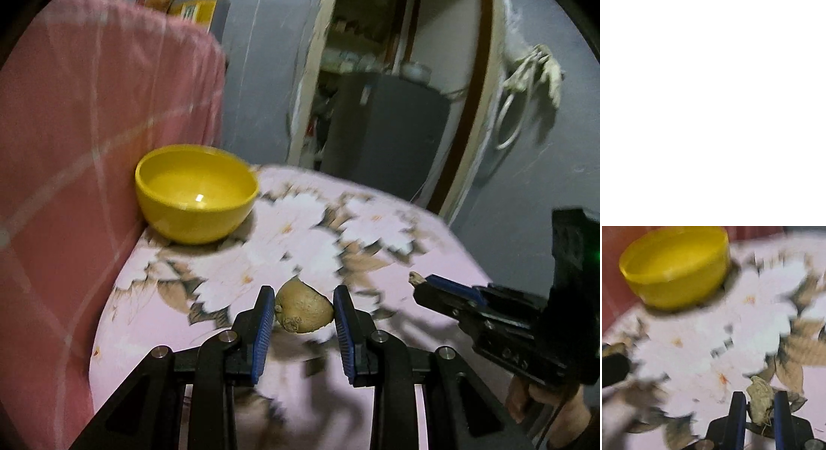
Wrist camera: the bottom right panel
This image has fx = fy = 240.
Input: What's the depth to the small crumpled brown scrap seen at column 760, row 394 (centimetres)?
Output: approx. 11.3 cm
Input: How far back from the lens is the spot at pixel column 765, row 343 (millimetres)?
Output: approx. 195 mm
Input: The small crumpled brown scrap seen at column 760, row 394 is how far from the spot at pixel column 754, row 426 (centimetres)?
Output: approx. 3.9 cm
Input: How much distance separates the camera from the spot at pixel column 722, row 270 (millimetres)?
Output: approx. 266 mm
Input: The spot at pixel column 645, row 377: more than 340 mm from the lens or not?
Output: no
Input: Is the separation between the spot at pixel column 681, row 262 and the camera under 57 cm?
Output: yes
